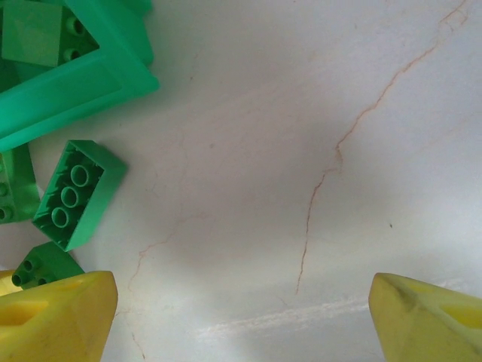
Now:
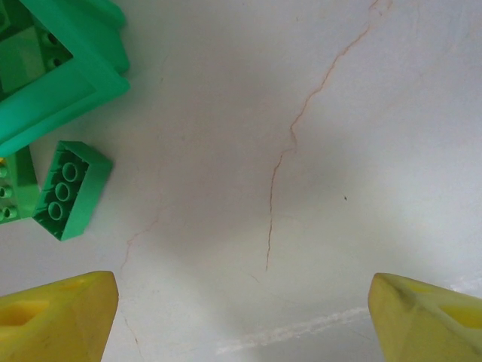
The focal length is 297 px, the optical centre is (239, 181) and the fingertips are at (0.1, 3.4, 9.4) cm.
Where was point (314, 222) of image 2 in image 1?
[354, 247]
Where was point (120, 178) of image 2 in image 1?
[135, 184]
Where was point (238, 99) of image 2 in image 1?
[280, 108]
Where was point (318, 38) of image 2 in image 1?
[378, 49]
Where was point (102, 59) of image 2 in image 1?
[134, 54]
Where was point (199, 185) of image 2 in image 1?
[227, 198]
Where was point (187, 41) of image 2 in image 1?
[224, 37]
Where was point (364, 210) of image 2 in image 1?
[410, 240]
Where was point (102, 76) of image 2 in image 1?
[130, 73]
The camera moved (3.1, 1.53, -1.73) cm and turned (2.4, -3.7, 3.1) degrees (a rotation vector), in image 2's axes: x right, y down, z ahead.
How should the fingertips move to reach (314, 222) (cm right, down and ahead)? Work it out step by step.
In image 1: (354, 247)
Lens distortion: small
With the camera's turn undone = (354, 247) rotated by (-2.4, 3.7, -3.1) degrees = (382, 255)
Parallax in x = 382 - 314 = 68 px
Pixels from centre = 382 - 239 = 143 px
Depth = (focal length * move right - pixels from centre * move ahead) / parallax = (297 * 3.1 - 143 * (-1.73)) / 68 = (920.7 - (-247.39)) / 68 = 1168.09 / 68 = 17.2 cm
Right of the camera = (x - centre x) * depth / focal length = (314 - 239) * 17.2 / 297 = 4.3 cm
Down from the camera = (y - centre y) * depth / focal length = (222 - 181) * 17.2 / 297 = 2.4 cm
Offset = (right, down, depth) - fingertips = (4.3, 2.4, 17.2) - (0.1, 3.4, 9.4) = (4.2, -1.0, 7.8) cm
Between the fingers? no
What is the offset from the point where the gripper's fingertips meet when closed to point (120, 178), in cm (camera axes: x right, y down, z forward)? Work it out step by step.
In image 1: (135, 184)
Lens distortion: small
With the camera's turn undone = (135, 184) rotated by (-2.4, 3.7, -3.1) degrees = (157, 201)
Parallax in x = 157 - 120 = 37 px
Pixels from centre = 157 - 239 = -82 px
Depth = (focal length * move right - pixels from centre * move ahead) / parallax = (297 * 3.1 - (-82) * (-1.73)) / 37 = (920.7 - 141.86) / 37 = 778.84 / 37 = 21.0 cm
Right of the camera = (x - centre x) * depth / focal length = (120 - 239) * 21.0 / 297 = -8.4 cm
Down from the camera = (y - centre y) * depth / focal length = (178 - 181) * 21.0 / 297 = -0.2 cm
Offset = (right, down, depth) - fingertips = (-8.4, -0.2, 21.0) - (0.1, 3.4, 9.4) = (-8.5, -3.6, 11.6) cm
Between the fingers? no
